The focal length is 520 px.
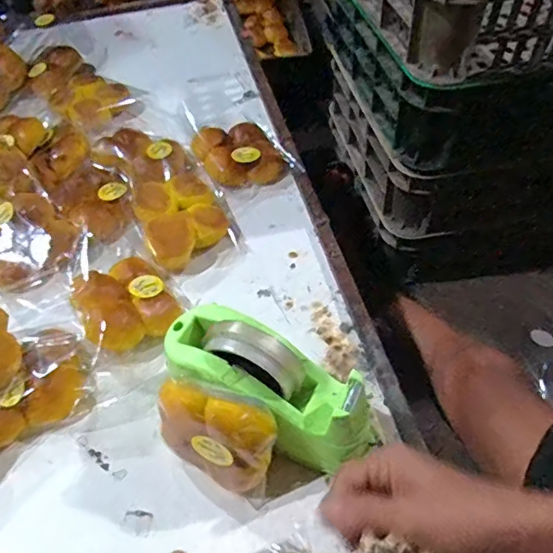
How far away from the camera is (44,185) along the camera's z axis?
711 millimetres

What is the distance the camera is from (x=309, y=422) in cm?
45.1

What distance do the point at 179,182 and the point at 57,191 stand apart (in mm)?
163

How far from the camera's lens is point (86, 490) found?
486 millimetres

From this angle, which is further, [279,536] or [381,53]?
[381,53]

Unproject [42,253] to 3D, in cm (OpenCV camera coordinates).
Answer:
(-28.7, -2.8, 63.2)

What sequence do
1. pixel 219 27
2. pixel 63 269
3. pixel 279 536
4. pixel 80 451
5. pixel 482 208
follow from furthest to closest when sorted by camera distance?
pixel 219 27 → pixel 482 208 → pixel 63 269 → pixel 80 451 → pixel 279 536

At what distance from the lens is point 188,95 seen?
0.93 m

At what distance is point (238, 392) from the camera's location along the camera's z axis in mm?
437

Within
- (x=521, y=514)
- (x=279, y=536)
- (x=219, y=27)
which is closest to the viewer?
(x=521, y=514)

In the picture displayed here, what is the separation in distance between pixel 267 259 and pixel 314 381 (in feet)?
0.77

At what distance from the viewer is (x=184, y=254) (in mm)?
650

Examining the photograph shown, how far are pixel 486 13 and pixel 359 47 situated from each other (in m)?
0.29

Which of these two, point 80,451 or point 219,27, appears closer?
point 80,451

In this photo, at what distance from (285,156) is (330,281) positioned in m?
0.24

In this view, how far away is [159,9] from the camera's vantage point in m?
1.13

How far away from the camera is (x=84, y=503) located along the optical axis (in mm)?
479

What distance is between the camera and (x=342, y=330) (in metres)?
0.59

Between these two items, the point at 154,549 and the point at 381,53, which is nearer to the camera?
the point at 154,549

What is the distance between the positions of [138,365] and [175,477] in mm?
127

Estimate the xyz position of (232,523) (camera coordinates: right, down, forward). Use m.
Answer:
(-0.040, 0.225, 0.466)

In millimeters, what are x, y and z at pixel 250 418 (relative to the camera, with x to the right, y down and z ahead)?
(-22, 116, 421)

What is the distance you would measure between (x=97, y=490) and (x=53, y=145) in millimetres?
494
